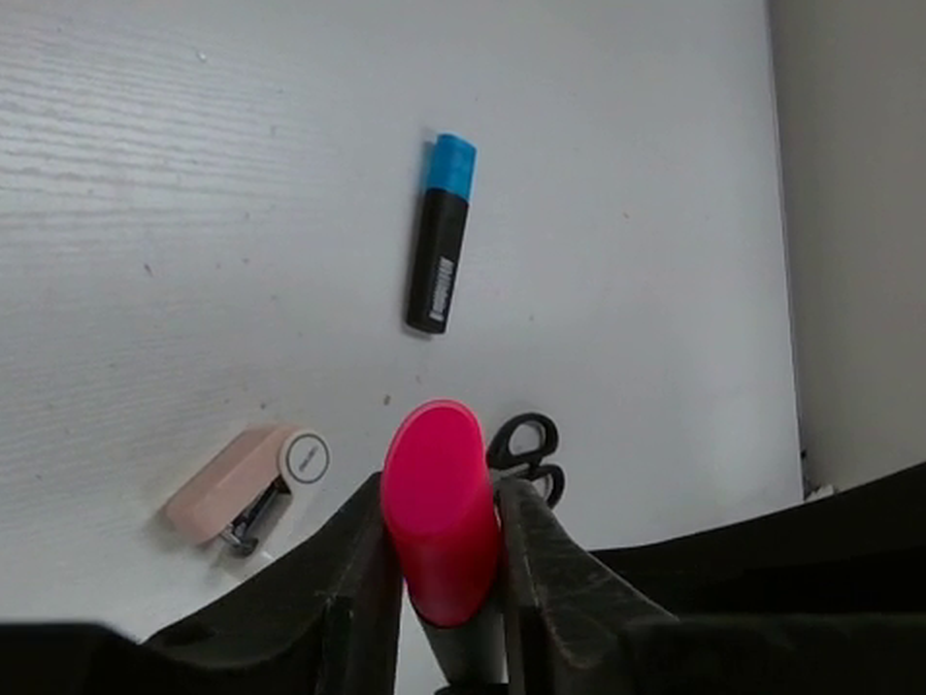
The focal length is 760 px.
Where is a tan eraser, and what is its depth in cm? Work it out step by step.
Position in the image: (241, 472)
Edge pixels: (179, 531), (290, 425)
Span in pixels = √((290 - 179)² + (531 - 425)²) = 153 px
True span ≈ 6.0 cm
Depth = focal length · true span / span in pixels = 760 · 6.0 / 153 = 29.8 cm
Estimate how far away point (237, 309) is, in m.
0.323
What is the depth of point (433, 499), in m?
0.113
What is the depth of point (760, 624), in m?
0.035
